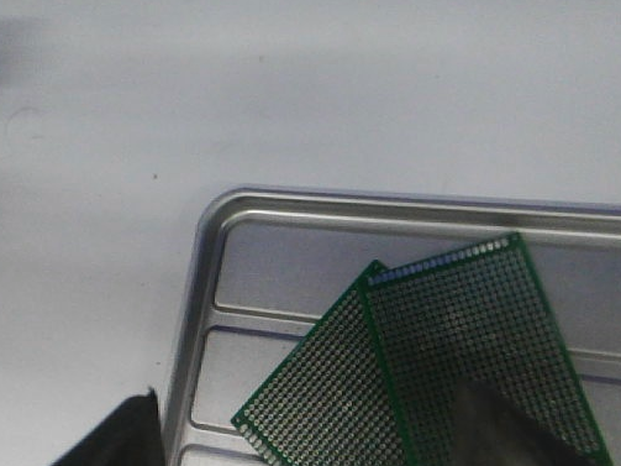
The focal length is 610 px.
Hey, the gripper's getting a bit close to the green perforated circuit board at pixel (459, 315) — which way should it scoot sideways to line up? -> right
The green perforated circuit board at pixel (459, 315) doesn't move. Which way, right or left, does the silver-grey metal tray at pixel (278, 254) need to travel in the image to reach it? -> right
